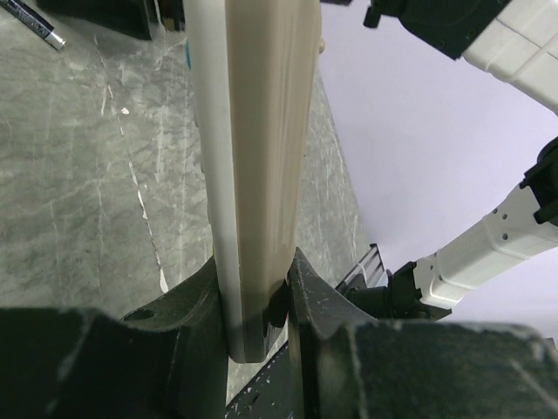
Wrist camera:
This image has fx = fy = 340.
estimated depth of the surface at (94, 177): 9 inches
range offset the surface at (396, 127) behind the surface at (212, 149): 27 inches
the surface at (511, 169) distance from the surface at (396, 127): 10 inches
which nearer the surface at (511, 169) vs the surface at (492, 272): the surface at (492, 272)
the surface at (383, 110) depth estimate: 30 inches
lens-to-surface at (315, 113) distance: 27 inches
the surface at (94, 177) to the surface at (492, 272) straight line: 17 inches
